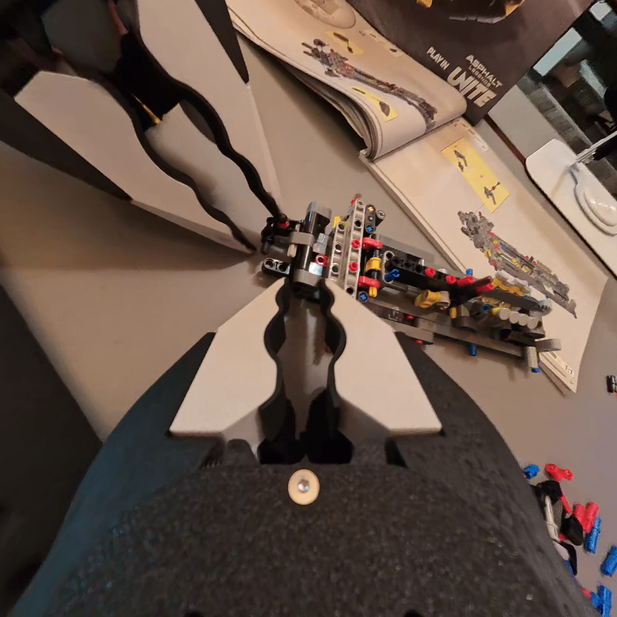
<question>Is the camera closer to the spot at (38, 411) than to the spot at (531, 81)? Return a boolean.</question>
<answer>True</answer>
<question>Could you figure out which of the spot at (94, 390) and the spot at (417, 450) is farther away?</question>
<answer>spot at (94, 390)</answer>
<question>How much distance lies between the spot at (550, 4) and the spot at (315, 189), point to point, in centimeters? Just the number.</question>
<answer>29.0</answer>
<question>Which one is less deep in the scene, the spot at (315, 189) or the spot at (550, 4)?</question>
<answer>spot at (315, 189)</answer>
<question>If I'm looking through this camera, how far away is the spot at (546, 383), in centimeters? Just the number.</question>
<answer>21.6</answer>
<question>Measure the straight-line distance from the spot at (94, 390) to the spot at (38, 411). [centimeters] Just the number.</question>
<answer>1.9</answer>
